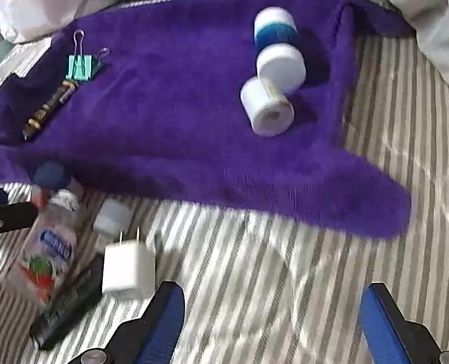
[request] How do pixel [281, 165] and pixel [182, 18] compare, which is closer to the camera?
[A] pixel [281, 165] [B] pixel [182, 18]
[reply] [A] pixel [281, 165]
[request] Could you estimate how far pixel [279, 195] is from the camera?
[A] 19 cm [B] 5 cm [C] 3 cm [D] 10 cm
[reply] [A] 19 cm
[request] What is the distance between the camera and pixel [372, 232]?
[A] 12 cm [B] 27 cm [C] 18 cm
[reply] [C] 18 cm
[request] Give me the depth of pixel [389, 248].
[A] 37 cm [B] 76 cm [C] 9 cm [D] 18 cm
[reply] [D] 18 cm
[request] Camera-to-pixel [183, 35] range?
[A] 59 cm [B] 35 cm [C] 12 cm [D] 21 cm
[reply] [B] 35 cm
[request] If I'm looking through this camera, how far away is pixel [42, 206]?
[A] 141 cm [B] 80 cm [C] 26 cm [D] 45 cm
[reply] [C] 26 cm
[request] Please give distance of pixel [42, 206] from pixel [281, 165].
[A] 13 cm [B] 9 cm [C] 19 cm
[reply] [C] 19 cm
